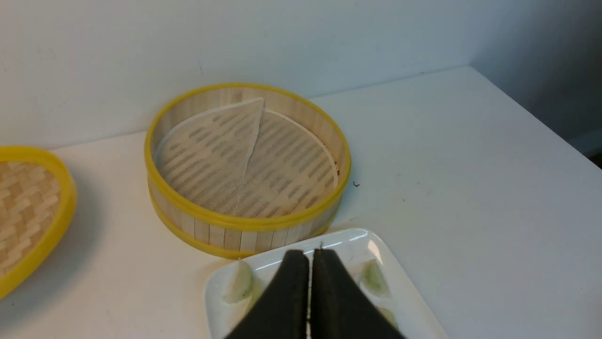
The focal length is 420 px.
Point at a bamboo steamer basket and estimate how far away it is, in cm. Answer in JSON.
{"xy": [233, 236], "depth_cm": 46.9}
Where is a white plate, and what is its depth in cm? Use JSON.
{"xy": [358, 246], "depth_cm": 53.0}
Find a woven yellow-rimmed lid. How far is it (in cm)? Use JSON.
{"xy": [38, 192], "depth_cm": 45.2}
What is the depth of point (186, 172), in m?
0.54
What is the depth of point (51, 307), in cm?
42.3
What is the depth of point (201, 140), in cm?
58.4
